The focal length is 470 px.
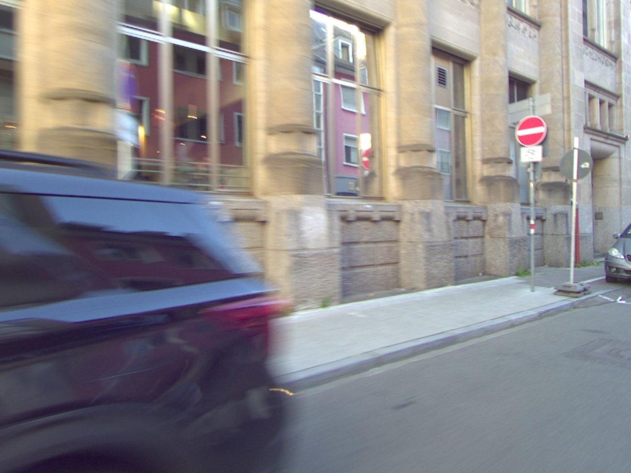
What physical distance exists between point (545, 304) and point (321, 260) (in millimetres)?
4007

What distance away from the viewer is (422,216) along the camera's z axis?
9514 millimetres

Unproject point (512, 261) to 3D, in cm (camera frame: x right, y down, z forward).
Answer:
(478, 58, 1176)

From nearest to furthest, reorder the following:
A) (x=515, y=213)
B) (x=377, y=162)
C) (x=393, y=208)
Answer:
(x=393, y=208)
(x=377, y=162)
(x=515, y=213)

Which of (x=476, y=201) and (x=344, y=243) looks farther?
(x=476, y=201)

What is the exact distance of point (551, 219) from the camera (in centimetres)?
1424

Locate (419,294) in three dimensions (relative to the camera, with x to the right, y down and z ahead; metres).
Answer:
(1.89, 1.01, 8.79)

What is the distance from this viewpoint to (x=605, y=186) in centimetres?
1733

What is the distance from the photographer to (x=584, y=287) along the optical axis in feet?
30.7

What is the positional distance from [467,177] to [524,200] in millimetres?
2787

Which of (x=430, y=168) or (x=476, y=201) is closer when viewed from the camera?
(x=430, y=168)

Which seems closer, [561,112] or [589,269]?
[589,269]

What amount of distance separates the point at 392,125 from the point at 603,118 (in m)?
10.6

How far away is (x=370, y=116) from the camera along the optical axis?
10.6 meters

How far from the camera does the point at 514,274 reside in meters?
11.8

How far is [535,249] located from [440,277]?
5518 millimetres

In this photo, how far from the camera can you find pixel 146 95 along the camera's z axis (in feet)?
18.2

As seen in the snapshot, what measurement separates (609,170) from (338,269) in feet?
45.9

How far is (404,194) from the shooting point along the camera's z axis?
9.84 metres

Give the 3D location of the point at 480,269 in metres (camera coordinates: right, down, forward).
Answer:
(4.05, 0.77, 11.90)

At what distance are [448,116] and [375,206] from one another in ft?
13.9

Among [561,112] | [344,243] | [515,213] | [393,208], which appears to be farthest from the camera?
[561,112]

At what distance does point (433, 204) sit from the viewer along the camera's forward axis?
971 centimetres
